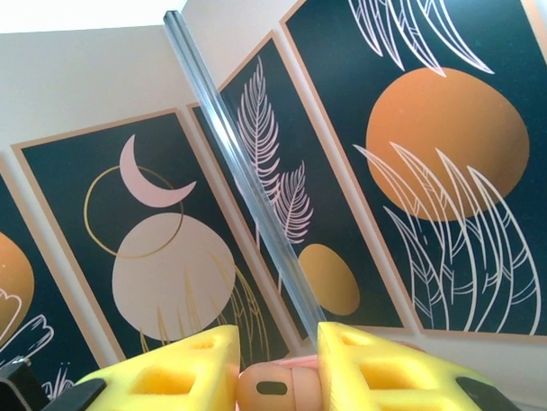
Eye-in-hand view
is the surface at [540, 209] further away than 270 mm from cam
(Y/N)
Y
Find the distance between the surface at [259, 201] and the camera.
85.0 cm
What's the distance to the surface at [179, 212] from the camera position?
75.2 cm
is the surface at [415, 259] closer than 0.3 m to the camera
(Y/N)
N
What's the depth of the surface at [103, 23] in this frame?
75.0 cm
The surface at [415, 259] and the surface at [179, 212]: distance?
47.2 cm
